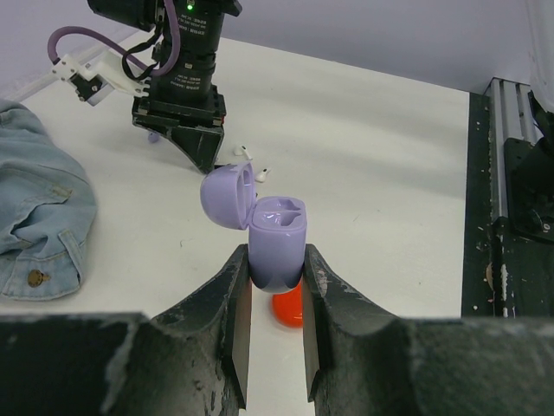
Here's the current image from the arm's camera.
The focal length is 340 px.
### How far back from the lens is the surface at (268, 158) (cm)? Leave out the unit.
48.4

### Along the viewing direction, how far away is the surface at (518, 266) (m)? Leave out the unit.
0.381

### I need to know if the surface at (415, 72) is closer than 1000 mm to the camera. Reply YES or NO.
YES

